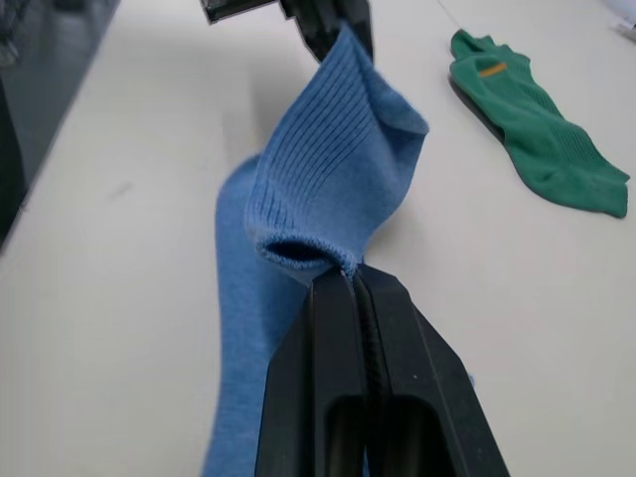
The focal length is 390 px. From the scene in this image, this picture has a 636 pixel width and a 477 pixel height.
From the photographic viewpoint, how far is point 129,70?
0.297m

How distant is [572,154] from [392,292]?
32.9 centimetres

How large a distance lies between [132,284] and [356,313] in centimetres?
14.4

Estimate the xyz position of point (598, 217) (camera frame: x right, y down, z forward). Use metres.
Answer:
(0.212, -0.016, 0.290)

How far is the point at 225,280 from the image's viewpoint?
0.613 ft

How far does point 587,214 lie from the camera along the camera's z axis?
290mm

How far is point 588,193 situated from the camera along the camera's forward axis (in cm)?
29.8

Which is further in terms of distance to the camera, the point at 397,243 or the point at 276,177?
the point at 397,243

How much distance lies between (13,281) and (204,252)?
0.084 meters

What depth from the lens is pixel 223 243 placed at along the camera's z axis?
20.1 centimetres

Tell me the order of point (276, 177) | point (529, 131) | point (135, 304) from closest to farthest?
point (276, 177), point (135, 304), point (529, 131)

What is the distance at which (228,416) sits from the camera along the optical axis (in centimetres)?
14.7

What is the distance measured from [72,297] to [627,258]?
0.338 meters

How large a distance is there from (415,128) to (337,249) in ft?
0.411

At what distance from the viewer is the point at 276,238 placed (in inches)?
3.67

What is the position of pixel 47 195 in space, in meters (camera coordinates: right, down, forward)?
(-0.145, -0.023, 0.206)

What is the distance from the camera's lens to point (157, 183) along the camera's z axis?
22.5 cm

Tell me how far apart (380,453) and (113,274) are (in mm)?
162

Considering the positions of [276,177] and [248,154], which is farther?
[248,154]

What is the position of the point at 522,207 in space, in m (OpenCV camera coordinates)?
(0.148, -0.022, 0.279)

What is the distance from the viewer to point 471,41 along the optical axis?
43.9 cm

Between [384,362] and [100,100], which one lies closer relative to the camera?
[384,362]

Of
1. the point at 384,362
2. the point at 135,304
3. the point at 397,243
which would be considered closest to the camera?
the point at 384,362
